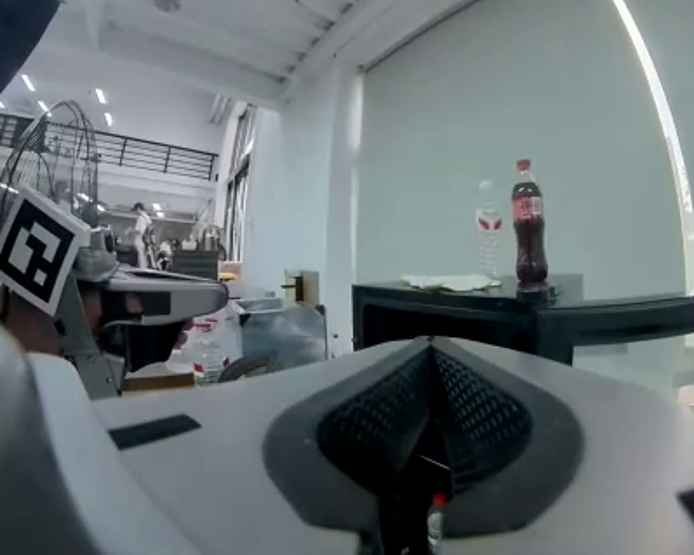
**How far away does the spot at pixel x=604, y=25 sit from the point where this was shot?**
Estimated at 390 millimeters.

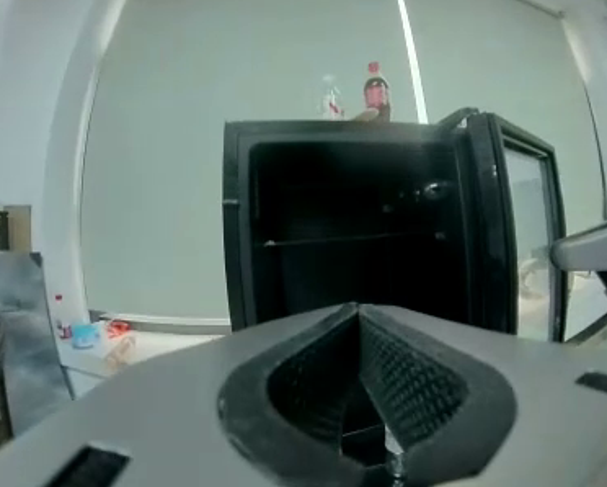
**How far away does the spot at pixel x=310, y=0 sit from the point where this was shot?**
Estimated at 962 millimeters.

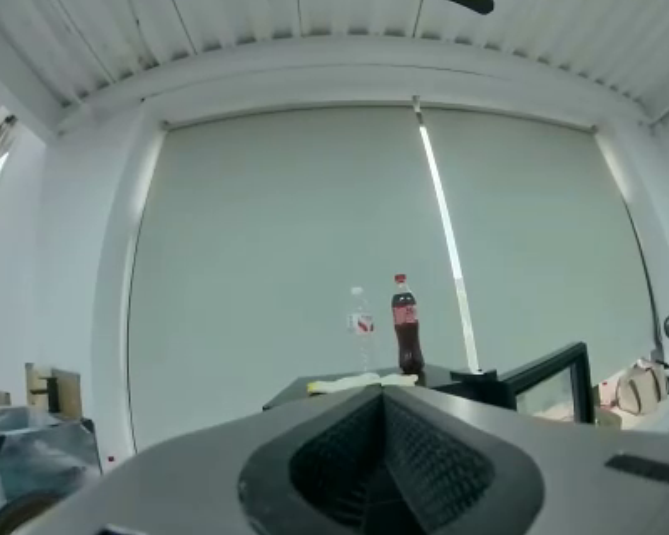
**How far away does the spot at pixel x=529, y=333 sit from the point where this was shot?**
Estimated at 1075 millimeters.

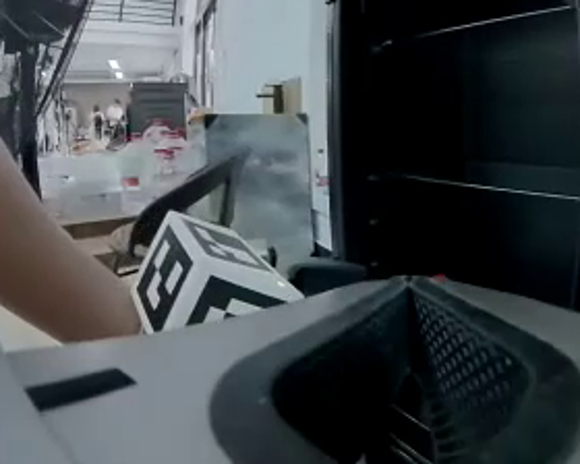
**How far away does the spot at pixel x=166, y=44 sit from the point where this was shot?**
Estimated at 6798 millimeters.

